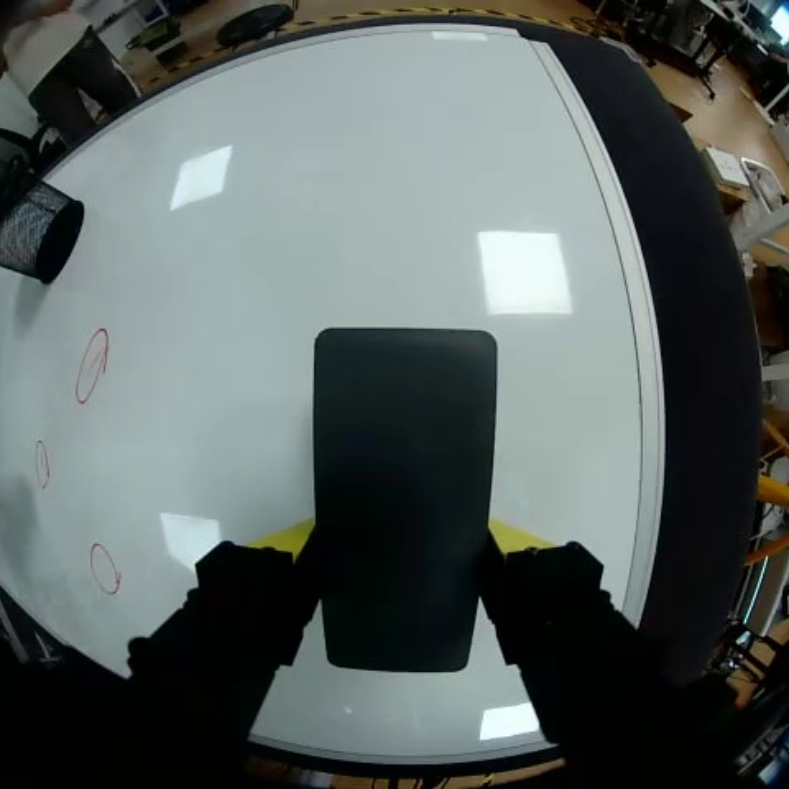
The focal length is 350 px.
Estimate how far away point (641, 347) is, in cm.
14.6
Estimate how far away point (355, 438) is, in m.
0.09
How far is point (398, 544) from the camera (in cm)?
8.9
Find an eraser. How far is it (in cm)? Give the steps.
Position in the image: (403, 477)
Edge pixels: (314, 497), (488, 503)
Size in the image = sqrt((488 - 314)**2 + (503 - 497)**2) = 174 px
Real size ~ 4.7 cm
Distance from the camera = focal length * real size / size in the image = 350 * 4.7 / 174 = 9.5 cm
